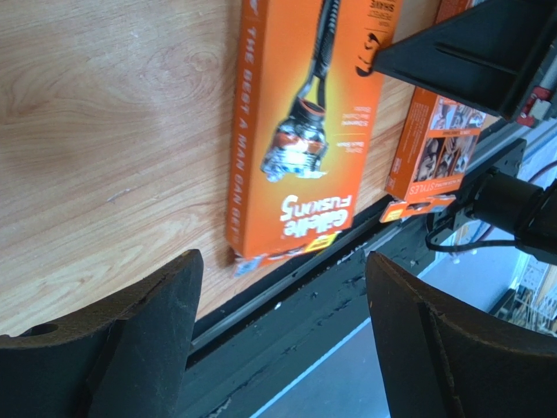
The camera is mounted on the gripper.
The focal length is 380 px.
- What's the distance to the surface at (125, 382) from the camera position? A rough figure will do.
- Roughly 8 cm.
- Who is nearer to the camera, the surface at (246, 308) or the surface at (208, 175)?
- The surface at (208, 175) is closest.
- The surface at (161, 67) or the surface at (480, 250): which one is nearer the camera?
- The surface at (161, 67) is closer to the camera.
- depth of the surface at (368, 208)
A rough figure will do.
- Roughly 35 cm from the viewpoint.
